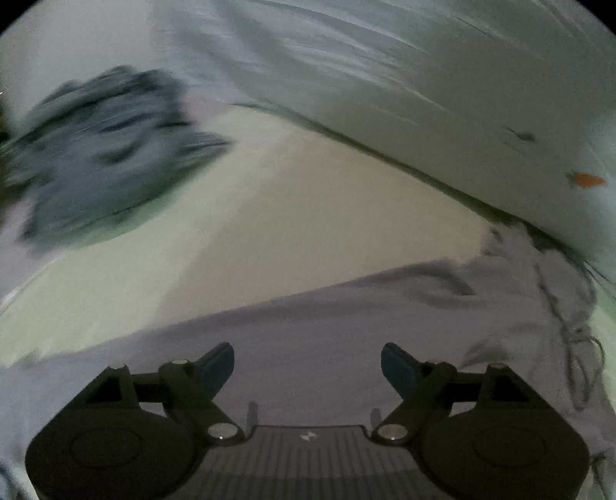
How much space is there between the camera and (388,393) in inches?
8.79

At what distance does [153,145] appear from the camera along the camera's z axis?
0.285m

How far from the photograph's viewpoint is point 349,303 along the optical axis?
272 millimetres

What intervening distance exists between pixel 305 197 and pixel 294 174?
0.052m

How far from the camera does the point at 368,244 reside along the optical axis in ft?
1.058

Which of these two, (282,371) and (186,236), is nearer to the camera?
(282,371)

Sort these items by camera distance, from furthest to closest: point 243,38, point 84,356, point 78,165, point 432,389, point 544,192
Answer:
point 243,38, point 544,192, point 78,165, point 84,356, point 432,389

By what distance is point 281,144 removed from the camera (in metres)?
0.426

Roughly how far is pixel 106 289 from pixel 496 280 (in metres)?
0.439

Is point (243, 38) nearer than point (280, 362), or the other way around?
point (280, 362)

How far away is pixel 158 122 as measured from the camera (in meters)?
0.300

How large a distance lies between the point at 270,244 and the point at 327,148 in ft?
0.773

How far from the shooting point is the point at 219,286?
26.1 cm

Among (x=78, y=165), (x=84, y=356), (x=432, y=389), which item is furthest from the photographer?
(x=78, y=165)

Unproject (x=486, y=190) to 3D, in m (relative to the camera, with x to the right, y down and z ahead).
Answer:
(0.283, -0.132, 0.376)

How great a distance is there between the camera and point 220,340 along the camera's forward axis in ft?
0.756

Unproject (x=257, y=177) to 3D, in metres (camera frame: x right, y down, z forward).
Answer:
(-0.064, -0.129, 0.365)

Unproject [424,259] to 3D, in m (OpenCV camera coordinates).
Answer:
(0.140, -0.019, 0.323)

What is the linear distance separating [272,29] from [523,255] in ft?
1.702

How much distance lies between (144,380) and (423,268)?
0.302 m

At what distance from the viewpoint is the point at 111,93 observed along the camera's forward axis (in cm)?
30.4

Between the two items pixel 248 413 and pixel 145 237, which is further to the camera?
pixel 145 237

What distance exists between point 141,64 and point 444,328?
75.2 cm
